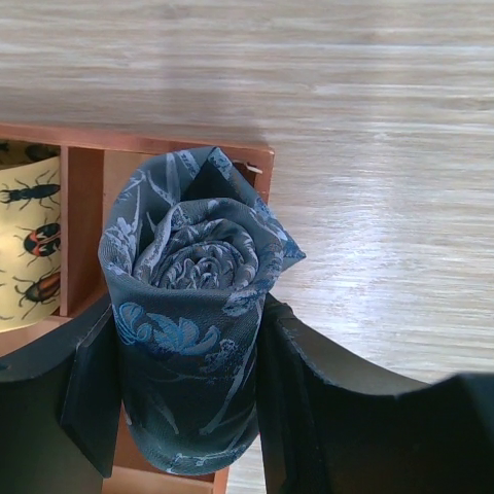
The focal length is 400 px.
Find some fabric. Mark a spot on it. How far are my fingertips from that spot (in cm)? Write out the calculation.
Where the fingertips would meet: pixel (189, 295), depth: about 14.9 cm
Fabric: pixel (193, 249), depth: about 12.2 cm
Forward = object depth - fingertip depth = 12.2 - 14.9 = -2.7 cm
Right of the fingertips: about 0.2 cm
Down from the fingertips: about -1.7 cm
Distance = sqrt(forward^2 + right^2 + down^2) = sqrt((-2.7)^2 + 0.2^2 + (-1.7)^2) = 3.2 cm
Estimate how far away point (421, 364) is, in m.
0.227
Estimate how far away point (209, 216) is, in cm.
13.0
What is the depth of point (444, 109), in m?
0.190
